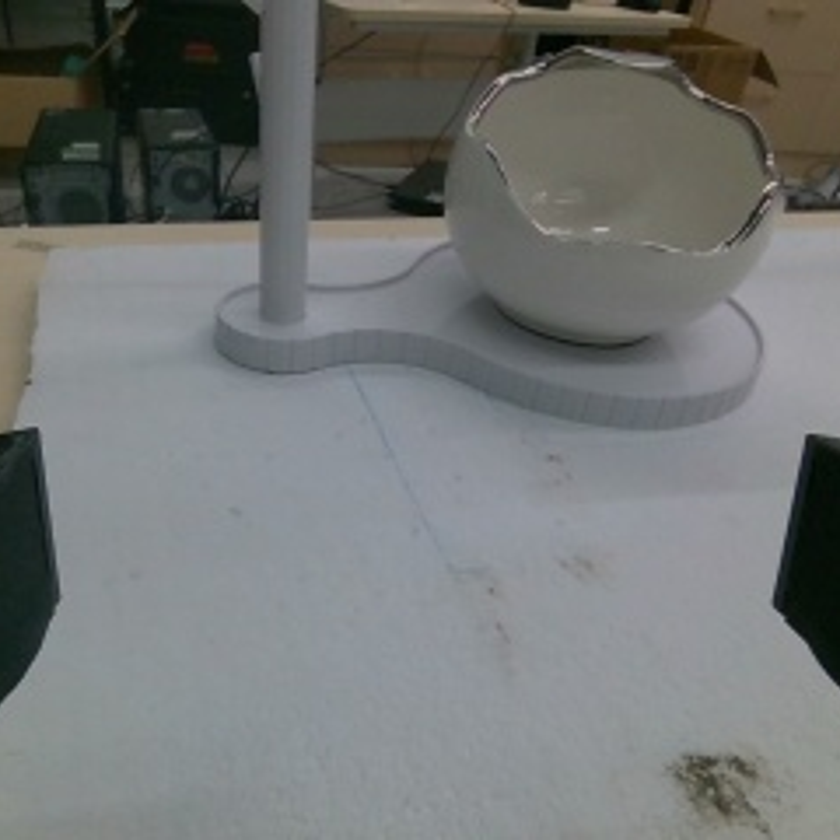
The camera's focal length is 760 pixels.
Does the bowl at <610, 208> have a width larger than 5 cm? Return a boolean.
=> True
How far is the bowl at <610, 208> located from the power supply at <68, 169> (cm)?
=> ~126.6 cm
